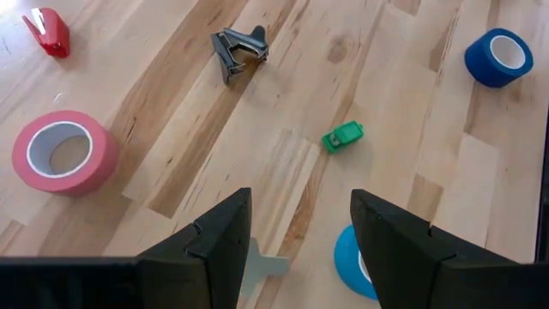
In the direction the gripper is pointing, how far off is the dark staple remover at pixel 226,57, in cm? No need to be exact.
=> 16 cm.
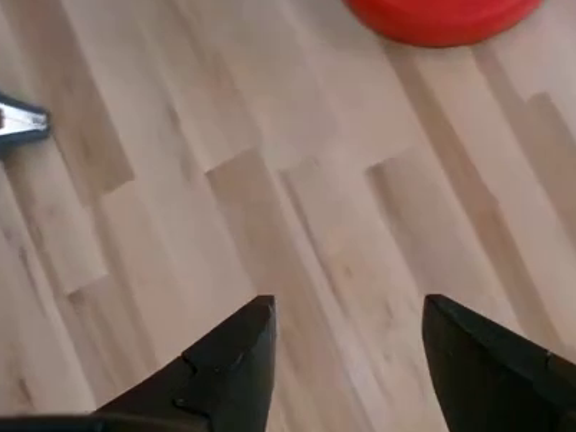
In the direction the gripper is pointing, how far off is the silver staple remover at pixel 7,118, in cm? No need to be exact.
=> 22 cm.
